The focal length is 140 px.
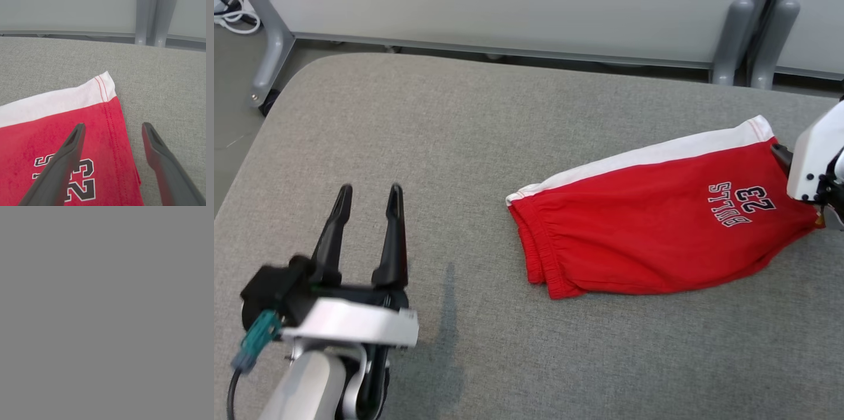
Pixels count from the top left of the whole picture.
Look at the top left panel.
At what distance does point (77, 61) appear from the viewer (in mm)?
216

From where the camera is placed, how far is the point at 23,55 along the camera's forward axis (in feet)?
0.756

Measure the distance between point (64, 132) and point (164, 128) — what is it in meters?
0.117

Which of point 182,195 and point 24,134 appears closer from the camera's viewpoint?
point 182,195

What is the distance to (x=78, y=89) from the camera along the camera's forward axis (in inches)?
7.56

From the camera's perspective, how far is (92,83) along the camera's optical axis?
0.633ft

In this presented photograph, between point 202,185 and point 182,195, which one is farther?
point 202,185

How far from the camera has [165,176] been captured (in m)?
0.067

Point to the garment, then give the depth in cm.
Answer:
[23,143], 16.0 cm

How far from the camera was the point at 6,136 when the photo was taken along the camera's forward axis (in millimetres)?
165

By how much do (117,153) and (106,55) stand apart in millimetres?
143

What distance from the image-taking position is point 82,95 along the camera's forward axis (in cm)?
18.9

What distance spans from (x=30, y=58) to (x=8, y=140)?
0.127 meters

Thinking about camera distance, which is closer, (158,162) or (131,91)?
(158,162)

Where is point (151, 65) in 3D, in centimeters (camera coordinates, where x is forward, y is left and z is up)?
(20.3, -7.0, 5.5)

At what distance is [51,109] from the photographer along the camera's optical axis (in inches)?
7.30

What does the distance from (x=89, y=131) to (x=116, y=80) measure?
79 millimetres

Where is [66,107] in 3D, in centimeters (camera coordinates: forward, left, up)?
(18.5, 4.7, -0.6)
